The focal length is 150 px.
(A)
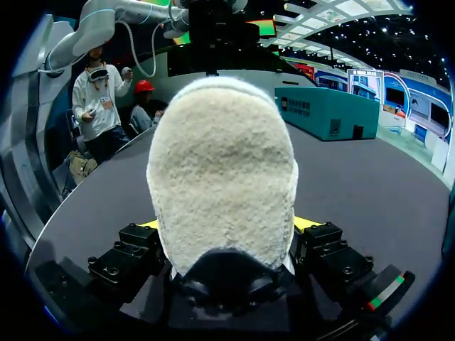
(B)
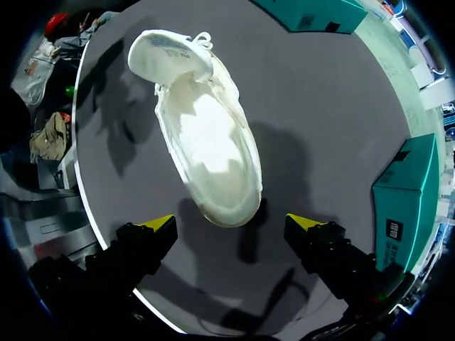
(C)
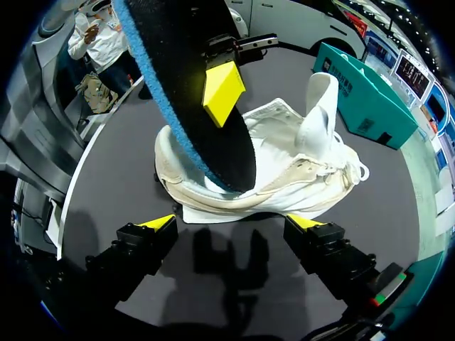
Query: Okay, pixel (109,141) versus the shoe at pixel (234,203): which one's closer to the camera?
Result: The shoe at pixel (234,203).
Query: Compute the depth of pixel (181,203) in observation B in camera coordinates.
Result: 22.8 centimeters.
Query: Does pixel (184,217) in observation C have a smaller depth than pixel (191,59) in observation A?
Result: Yes.
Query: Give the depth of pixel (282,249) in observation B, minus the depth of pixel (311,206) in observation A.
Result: 6.9 centimeters.
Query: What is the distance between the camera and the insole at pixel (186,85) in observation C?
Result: 6.4 centimeters.
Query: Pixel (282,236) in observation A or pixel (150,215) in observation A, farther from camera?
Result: Pixel (150,215) in observation A.
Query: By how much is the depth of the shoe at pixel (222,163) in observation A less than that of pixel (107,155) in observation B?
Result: 17.8 centimeters.
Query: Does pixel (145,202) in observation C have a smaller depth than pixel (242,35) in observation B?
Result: Yes.
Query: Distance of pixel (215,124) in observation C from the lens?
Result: 8.4 centimeters.
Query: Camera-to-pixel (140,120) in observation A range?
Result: 144.3 centimeters.
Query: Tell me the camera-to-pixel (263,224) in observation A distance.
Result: 5.6 centimeters.
